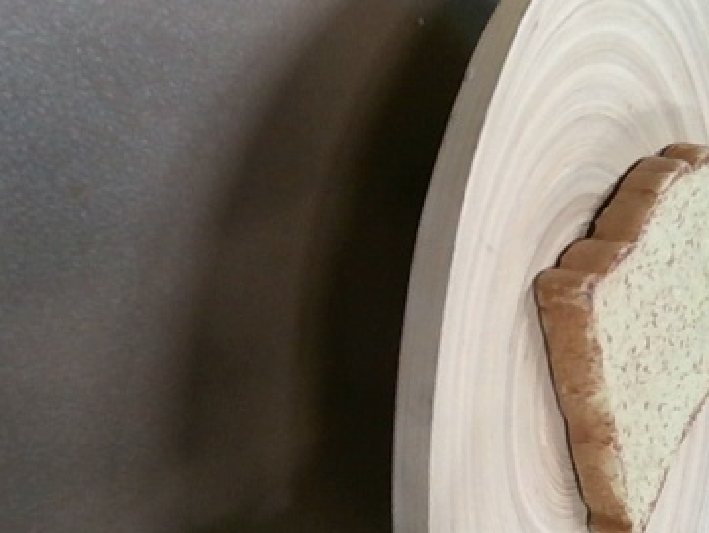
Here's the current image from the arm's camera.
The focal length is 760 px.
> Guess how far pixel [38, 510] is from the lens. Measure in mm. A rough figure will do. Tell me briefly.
About 129 millimeters from the camera.
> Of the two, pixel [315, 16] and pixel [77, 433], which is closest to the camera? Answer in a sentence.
Pixel [77, 433] is nearer the lens.
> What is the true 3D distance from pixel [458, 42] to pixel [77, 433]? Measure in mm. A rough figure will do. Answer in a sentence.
My estimate is 149 millimeters.
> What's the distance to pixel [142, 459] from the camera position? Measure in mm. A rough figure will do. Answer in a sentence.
I'd say 144 millimeters.
